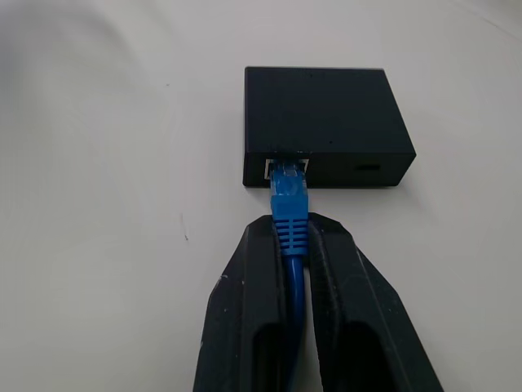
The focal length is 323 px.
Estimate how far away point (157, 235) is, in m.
0.103
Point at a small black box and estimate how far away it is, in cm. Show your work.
Position in the image: (323, 124)
Edge pixels: (244, 127), (405, 127)
Span in the image = 405 - 244 = 161 px
Real span ≈ 5.4 cm
Depth = focal length · real span / span in the image = 323 · 5.4 / 161 = 10.8 cm
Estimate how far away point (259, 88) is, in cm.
11.5
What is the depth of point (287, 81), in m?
0.118
